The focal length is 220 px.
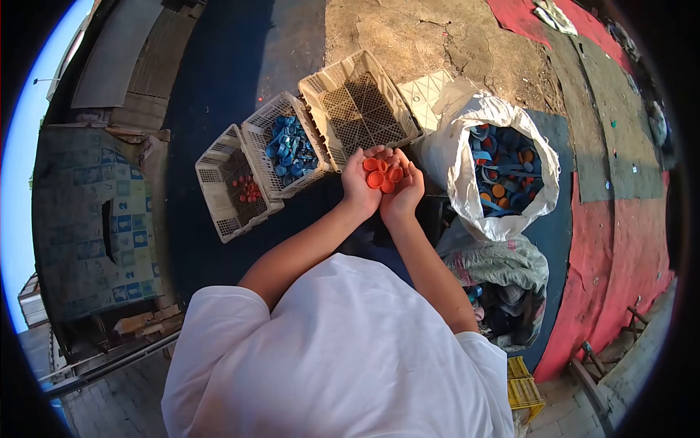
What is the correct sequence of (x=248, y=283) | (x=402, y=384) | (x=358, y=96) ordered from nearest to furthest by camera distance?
1. (x=402, y=384)
2. (x=248, y=283)
3. (x=358, y=96)

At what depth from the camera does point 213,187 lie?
3.452 ft

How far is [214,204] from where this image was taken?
1025mm

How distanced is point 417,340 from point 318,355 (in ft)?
0.429

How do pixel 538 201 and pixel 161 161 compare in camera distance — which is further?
pixel 161 161

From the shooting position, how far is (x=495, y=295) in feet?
2.088

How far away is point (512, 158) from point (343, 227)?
515 mm

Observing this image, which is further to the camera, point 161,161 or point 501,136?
point 161,161

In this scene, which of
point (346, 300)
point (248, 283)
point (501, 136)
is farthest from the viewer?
point (501, 136)

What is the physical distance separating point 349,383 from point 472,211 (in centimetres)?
49.3

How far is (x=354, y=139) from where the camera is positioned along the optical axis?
96.8 centimetres

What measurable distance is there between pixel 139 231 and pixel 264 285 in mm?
2244

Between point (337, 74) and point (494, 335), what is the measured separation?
1.308 meters

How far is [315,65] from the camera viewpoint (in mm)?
1422

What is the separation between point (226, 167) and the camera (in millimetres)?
1116

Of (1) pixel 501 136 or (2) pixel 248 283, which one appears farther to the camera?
(1) pixel 501 136

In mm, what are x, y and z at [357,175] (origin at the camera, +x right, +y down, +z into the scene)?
(29, -83, 413)

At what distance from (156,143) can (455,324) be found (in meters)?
2.839

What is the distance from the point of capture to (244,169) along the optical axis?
108.1 cm

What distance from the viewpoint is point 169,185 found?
6.463ft

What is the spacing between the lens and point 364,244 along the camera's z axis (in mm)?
544

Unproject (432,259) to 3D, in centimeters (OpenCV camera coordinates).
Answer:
(16.4, 7.0, 38.0)

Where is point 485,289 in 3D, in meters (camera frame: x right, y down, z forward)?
(0.509, 0.245, 0.650)
